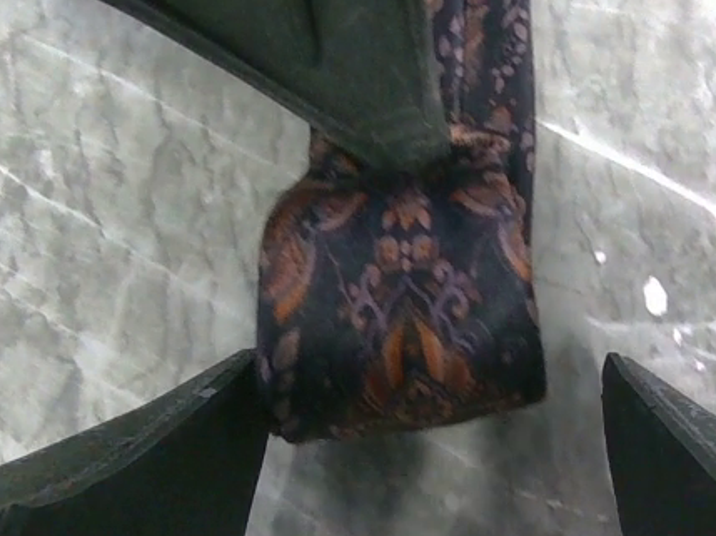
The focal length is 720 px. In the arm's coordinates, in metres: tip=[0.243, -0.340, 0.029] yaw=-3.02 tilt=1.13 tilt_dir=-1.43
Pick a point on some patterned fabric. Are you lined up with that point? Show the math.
Patterned fabric: pixel (396, 313)
Spot straight below the gripper: (436, 369)
Error right in the image ≈ -0.003 m
Error up in the image ≈ 0.005 m
Image right, in the arm's axes = (cos(yaw), sin(yaw)) = (cos(-3.02), sin(-3.02)) = (-0.993, -0.121)
Image up, in the arm's axes = (-sin(yaw), cos(yaw)) = (0.121, -0.993)
Move = error right × image right + error up × image up = -0.003 × (-0.993, -0.121) + 0.005 × (0.121, -0.993) = (0.004, -0.005) m
Target = tip + move = (0.243, -0.340) + (0.004, -0.005) = (0.247, -0.345) m
Length of the move = √(0.004² + (-0.005)²) = 0.006 m
Lined up (within 0.02 m)? 0.006 < 0.02, so yes
